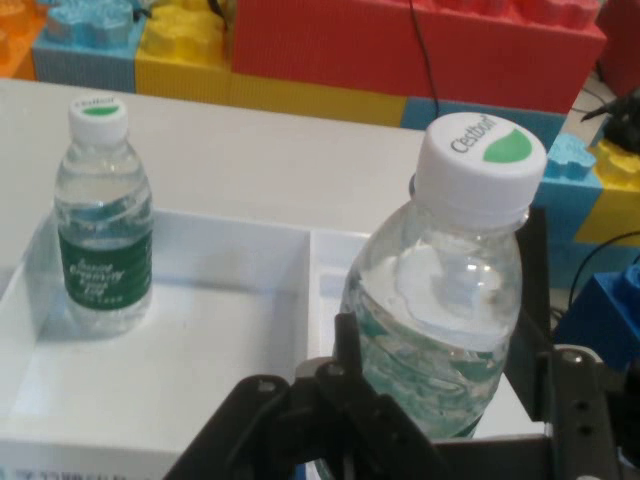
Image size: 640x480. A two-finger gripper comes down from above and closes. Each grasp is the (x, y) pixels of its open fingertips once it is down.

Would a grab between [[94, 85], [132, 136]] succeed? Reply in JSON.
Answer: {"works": false, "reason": "finger_hits_object"}

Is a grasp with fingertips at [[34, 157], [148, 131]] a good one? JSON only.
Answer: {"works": true}

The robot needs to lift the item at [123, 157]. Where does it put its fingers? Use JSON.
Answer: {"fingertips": [[51, 175], [160, 140]]}

